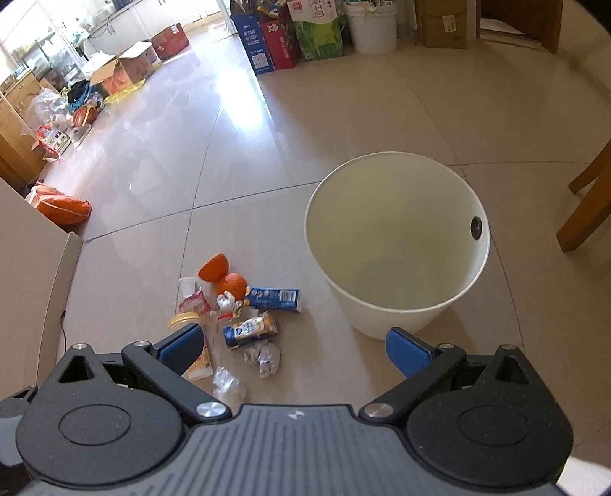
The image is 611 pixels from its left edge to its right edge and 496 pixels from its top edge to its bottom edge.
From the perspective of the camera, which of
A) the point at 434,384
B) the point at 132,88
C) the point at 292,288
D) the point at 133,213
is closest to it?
the point at 434,384

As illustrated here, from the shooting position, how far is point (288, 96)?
100.0 cm

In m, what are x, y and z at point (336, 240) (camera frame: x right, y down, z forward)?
(0.060, -0.036, 0.474)

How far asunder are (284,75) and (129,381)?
137.0cm

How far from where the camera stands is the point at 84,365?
0.231 ft

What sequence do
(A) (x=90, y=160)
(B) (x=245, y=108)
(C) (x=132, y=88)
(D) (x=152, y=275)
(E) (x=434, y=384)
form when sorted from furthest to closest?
(C) (x=132, y=88), (A) (x=90, y=160), (B) (x=245, y=108), (D) (x=152, y=275), (E) (x=434, y=384)

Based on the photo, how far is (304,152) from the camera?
0.814 metres

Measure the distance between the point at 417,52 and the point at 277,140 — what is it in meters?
0.938

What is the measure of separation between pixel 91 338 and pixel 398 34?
76.33 inches

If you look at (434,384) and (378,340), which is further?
(378,340)

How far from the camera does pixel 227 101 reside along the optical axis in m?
1.108

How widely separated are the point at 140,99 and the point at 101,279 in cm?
146.1

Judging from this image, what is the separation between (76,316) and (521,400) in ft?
3.602

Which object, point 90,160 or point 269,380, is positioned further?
point 90,160

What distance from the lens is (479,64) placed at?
92.7 centimetres

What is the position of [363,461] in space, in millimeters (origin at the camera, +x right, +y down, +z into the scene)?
(11, 36, 42)

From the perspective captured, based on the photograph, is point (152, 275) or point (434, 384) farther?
point (152, 275)

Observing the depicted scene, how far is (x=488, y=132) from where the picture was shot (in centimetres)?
71.8

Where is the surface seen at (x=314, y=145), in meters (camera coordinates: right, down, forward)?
(0.042, -0.355, 0.820)

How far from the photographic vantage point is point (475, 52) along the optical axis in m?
0.996

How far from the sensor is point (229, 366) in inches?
22.28

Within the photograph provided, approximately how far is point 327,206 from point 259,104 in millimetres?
854

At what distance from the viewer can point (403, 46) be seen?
1.089m
